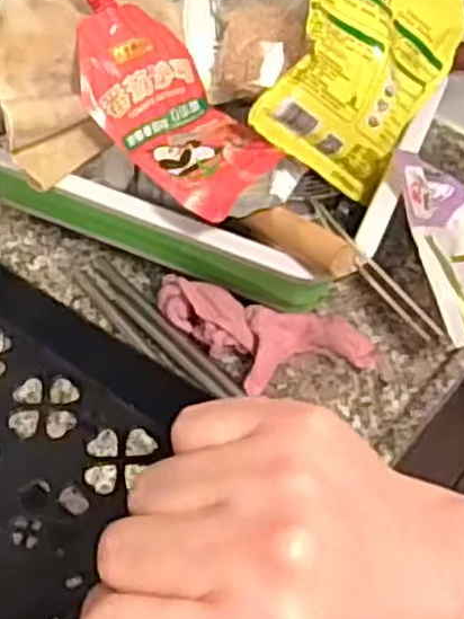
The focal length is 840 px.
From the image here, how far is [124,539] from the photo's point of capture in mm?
221

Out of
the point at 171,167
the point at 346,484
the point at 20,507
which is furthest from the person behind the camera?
the point at 171,167

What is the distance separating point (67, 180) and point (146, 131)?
7.2cm

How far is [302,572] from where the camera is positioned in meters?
0.204

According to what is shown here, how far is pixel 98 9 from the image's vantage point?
610 millimetres

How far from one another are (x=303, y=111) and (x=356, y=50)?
6.4 cm

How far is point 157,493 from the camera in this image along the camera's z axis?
0.229 metres

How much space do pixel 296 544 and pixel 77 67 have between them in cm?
48.7

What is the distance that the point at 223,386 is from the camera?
2.195ft

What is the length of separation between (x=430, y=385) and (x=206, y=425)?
484 mm

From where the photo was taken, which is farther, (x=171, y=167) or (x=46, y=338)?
(x=171, y=167)

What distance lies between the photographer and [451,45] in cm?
68.9

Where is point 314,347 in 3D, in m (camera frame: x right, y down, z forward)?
(0.067, 0.031, 0.691)

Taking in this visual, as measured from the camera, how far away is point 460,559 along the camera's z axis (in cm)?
25.6

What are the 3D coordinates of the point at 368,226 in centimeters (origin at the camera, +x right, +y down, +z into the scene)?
(10.2, -6.2, 63.0)

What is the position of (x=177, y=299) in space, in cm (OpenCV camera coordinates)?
(-4.4, -0.8, 67.4)

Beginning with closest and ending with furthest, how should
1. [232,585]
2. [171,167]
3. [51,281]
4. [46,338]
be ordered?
1. [232,585]
2. [46,338]
3. [171,167]
4. [51,281]

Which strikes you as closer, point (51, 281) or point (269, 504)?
point (269, 504)

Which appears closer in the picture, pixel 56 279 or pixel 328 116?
pixel 328 116

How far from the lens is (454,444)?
3.030ft

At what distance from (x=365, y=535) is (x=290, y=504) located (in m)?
0.030

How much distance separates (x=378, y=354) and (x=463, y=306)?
3.63 inches

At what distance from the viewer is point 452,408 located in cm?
91.5
